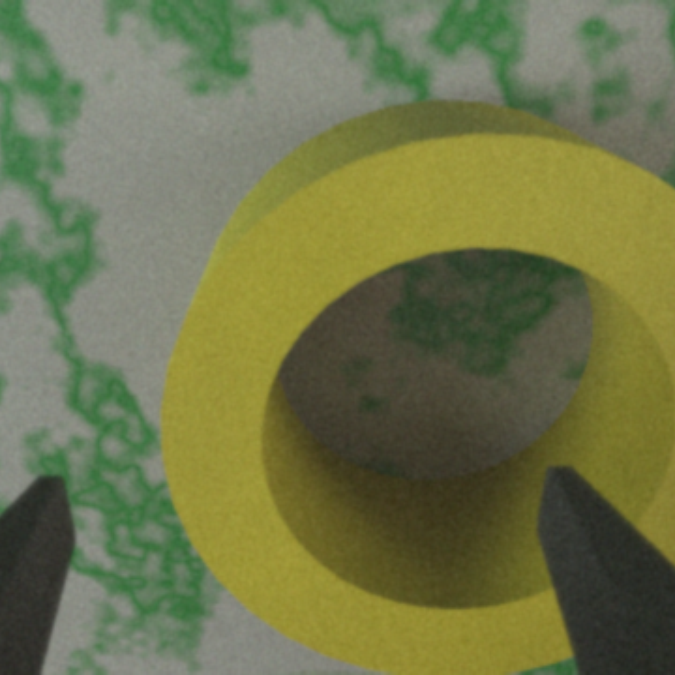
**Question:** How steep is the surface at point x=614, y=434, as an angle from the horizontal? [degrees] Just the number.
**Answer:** 90

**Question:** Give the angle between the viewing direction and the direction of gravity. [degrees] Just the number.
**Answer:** 23

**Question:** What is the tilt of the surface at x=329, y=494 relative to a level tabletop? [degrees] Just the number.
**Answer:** 90

